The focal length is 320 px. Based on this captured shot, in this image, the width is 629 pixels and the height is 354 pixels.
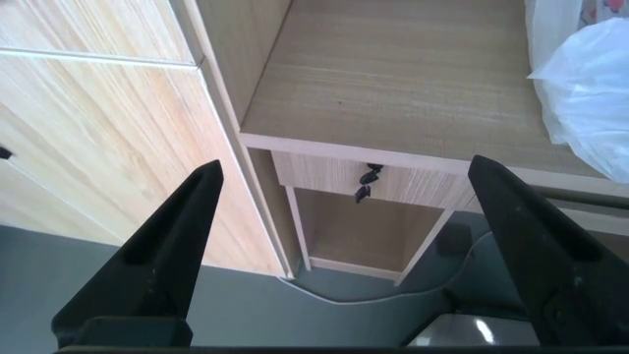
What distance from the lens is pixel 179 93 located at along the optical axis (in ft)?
1.104

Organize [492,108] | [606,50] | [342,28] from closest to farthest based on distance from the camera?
[606,50] → [492,108] → [342,28]

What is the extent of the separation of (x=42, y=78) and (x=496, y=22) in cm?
61.0

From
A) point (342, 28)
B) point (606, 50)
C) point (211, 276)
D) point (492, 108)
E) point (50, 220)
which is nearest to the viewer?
point (606, 50)

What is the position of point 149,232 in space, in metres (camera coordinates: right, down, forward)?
(-0.047, 0.014, 0.092)

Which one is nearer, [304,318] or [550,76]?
[550,76]

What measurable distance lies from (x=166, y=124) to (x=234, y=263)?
22.22 inches

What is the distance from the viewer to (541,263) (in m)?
0.090

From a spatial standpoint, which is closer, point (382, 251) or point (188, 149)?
point (188, 149)

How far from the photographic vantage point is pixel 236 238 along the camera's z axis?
70.1cm

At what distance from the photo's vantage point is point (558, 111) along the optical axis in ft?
1.083

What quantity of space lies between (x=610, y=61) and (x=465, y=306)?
823mm

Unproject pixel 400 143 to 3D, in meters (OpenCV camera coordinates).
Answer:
(0.101, -0.046, 0.379)

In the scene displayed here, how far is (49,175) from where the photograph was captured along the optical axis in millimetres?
563

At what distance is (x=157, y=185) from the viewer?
52.9 cm

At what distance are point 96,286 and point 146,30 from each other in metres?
0.267

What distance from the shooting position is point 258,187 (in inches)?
20.20

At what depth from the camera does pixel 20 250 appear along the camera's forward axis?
1.066 meters

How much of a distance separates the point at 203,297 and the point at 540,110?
3.171ft

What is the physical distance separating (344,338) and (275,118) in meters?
0.743

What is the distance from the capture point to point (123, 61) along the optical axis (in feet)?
1.003

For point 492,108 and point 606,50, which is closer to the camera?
point 606,50

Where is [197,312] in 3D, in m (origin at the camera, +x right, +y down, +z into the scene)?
(-0.357, 0.395, 0.972)
